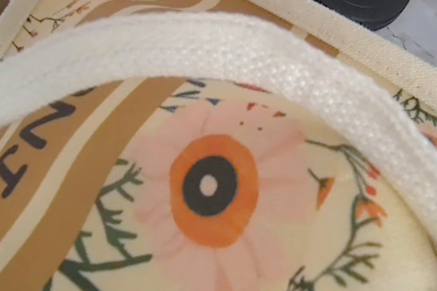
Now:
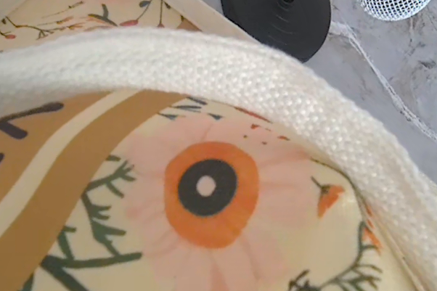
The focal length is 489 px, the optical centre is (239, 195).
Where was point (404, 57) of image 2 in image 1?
out of view
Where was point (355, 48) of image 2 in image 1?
out of view
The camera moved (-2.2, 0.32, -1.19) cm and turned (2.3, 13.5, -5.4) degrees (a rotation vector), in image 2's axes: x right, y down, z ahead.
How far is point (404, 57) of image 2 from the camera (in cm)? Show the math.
In image 1: out of view, so can't triangulate
Depth ≈ 53.7 cm
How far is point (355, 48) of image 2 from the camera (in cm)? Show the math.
In image 1: out of view, so can't triangulate
Depth ≈ 50.7 cm
